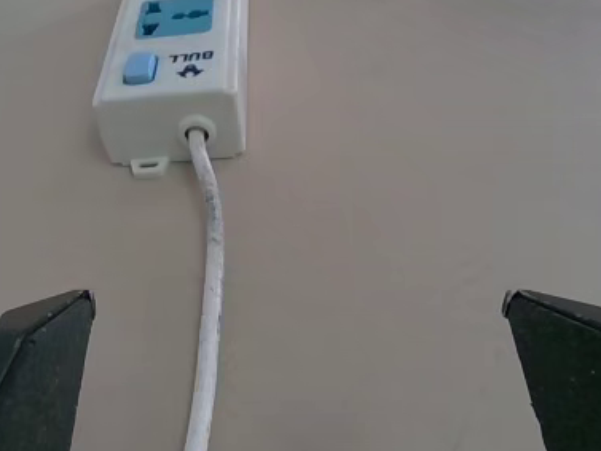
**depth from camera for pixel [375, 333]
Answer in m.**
0.198

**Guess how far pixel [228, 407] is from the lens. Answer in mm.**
177

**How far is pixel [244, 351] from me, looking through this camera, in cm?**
19.2

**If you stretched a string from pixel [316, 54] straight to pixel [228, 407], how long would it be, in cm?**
19.4

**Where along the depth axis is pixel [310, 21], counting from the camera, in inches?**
13.2

